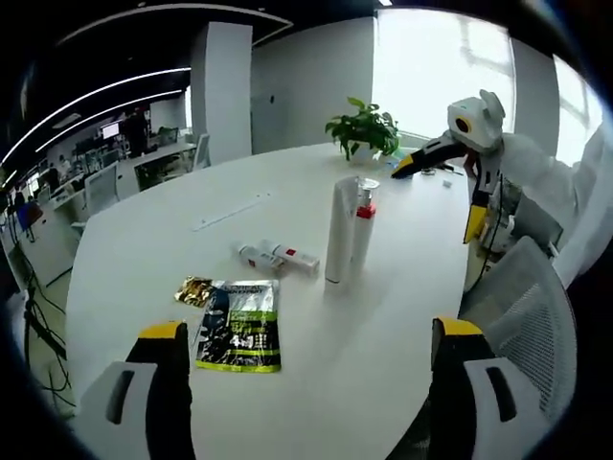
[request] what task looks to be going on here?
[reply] maybe picking up or tidying tabletop items
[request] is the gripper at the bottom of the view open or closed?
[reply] open
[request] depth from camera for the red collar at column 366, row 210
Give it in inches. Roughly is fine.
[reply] 11 inches.
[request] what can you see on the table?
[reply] potted plant, white tubes, a bottle, shiny packets, a ruler-like strip
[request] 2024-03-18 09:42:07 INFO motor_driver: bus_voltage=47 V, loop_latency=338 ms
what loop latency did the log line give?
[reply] 338 ms
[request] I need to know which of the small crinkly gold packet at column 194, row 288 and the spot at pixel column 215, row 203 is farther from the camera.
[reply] The spot at pixel column 215, row 203.
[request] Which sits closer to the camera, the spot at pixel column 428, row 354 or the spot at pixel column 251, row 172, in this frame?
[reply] The spot at pixel column 428, row 354.
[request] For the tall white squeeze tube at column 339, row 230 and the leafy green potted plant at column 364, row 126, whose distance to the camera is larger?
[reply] The leafy green potted plant.
